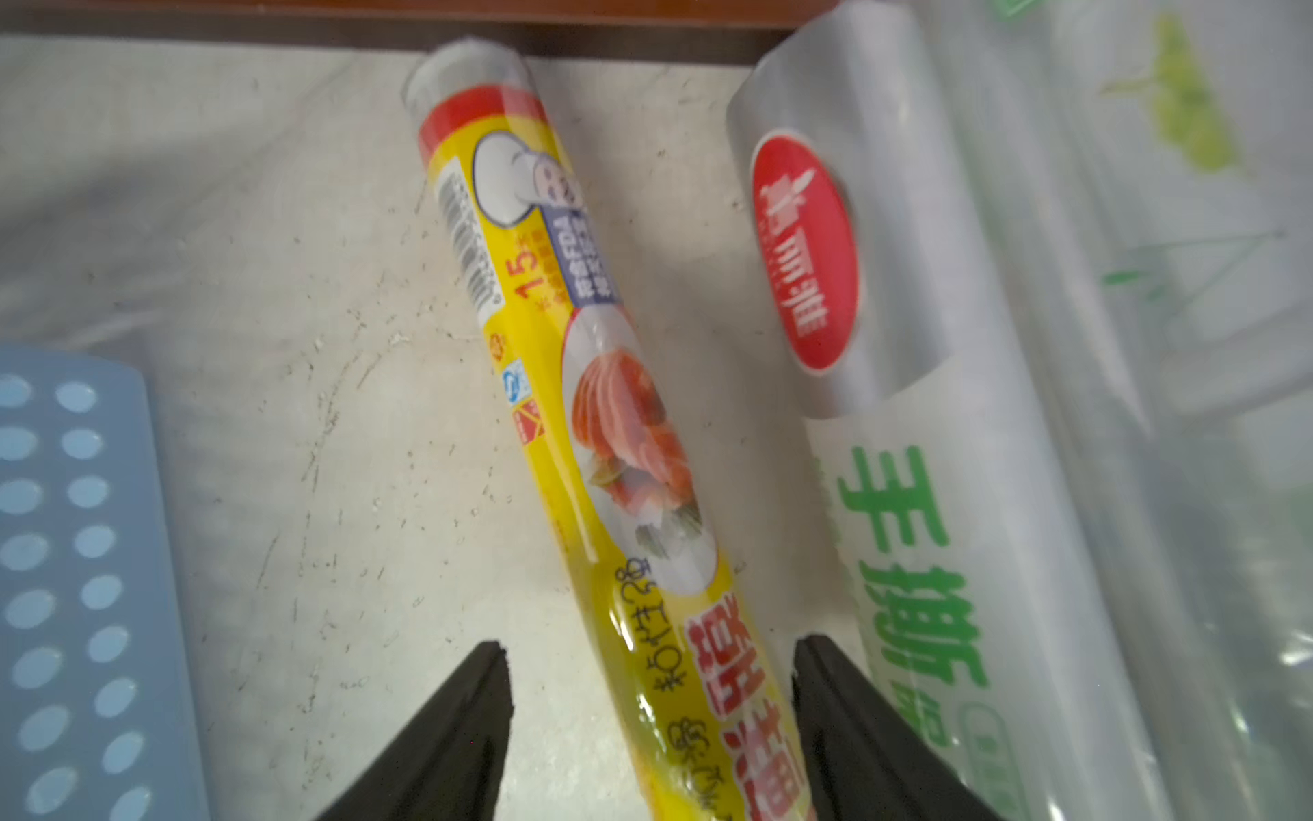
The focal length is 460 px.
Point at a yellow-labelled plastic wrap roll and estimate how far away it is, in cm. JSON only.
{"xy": [699, 696], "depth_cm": 10.1}
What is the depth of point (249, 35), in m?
0.175
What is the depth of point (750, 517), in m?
0.139
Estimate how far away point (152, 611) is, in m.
0.156
